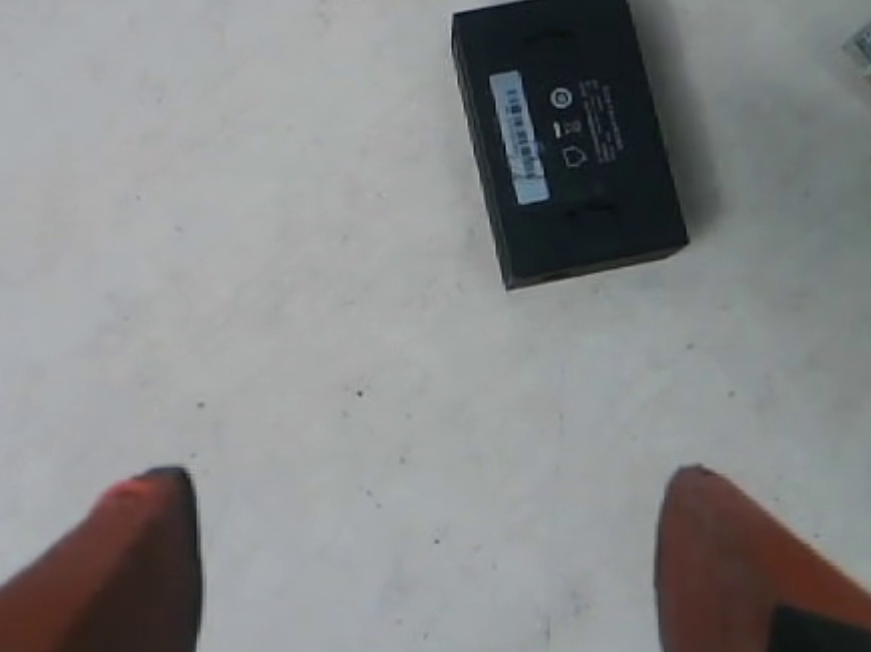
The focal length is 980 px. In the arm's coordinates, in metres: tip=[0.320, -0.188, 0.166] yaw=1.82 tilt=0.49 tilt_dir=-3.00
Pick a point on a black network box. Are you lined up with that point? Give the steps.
Black network box: at (578, 187)
Where the gripper would land: (394, 459)
Offset right in the image ≈ 0.052 m
Offset up in the image ≈ 0.080 m
Image right, in the arm's axes = (cos(yaw), sin(yaw)) = (cos(1.82), sin(1.82)) = (-0.247, 0.969)
Image up, in the arm's axes = (-sin(yaw), cos(yaw)) = (-0.969, -0.247)
Move = offset right × image right + offset up × image up = 0.052 × (-0.247, 0.969) + 0.080 × (-0.969, -0.247) = (-0.090, 0.031) m
New position = tip + move = (0.320, -0.188) + (-0.090, 0.031) = (0.230, -0.157) m
Distance to move = √((-0.090)² + 0.031²) = 0.095 m
Lined up (within 0.02 m)? 0.095 ≥ 0.02, so no
